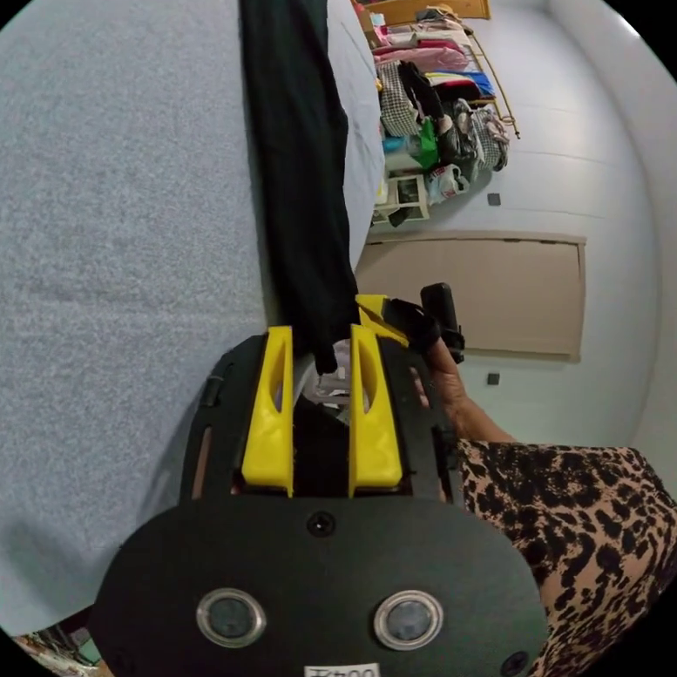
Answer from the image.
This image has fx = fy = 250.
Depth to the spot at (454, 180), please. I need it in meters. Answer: 2.044 m
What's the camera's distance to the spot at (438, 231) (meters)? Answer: 2.653 m
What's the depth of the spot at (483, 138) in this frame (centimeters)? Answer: 166.2 cm
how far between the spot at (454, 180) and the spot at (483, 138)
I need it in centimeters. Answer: 55.8 cm
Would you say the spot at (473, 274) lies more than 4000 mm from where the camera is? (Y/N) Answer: N
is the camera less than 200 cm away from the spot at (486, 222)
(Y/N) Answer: N
